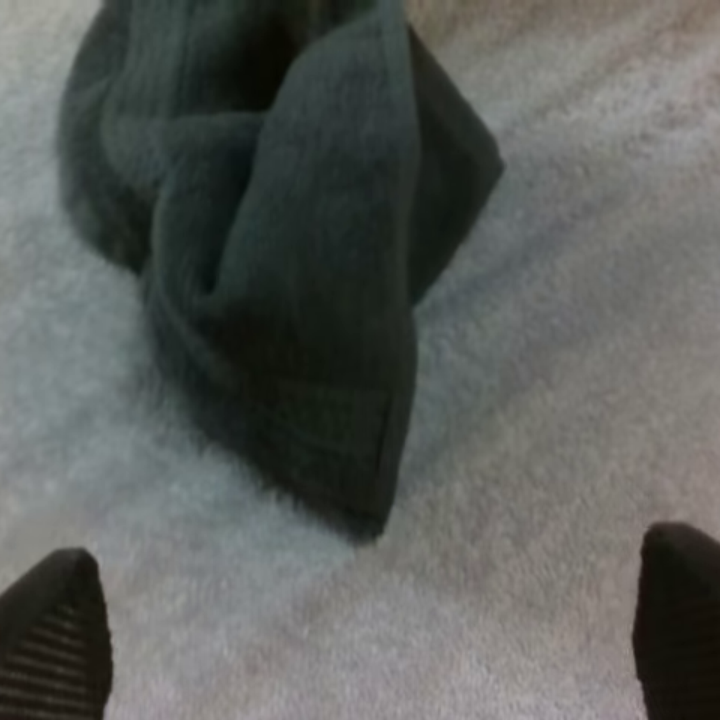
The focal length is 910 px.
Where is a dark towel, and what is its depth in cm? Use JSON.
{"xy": [278, 158], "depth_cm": 27.6}
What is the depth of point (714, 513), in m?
0.330
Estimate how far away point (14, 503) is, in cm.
31.7
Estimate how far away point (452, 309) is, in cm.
36.3
